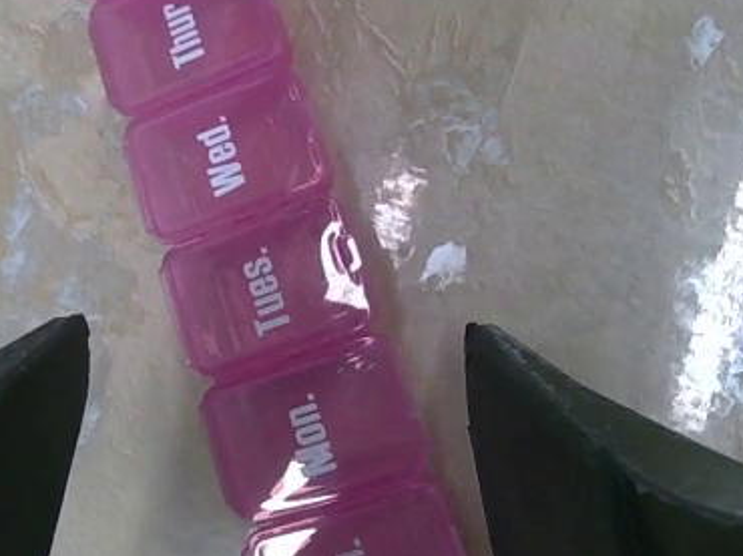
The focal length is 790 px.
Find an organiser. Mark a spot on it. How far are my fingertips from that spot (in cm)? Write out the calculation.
Where the fingertips would meet: at (274, 348), depth ~ 14.8 cm
Organiser: at (352, 552), depth ~ 14.3 cm
Ahead = object depth - fingertip depth = 14.3 - 14.8 = -0.5 cm
Right of the fingertips ~ 1.4 cm
Down from the fingertips ~ 3.7 cm
Straight-line distance = sqrt(ahead**2 + right**2 + down**2) = sqrt((-0.5)**2 + 1.4**2 + 3.7**2) = 4.0 cm
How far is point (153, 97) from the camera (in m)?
0.163
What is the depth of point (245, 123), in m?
0.157
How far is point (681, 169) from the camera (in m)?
0.158
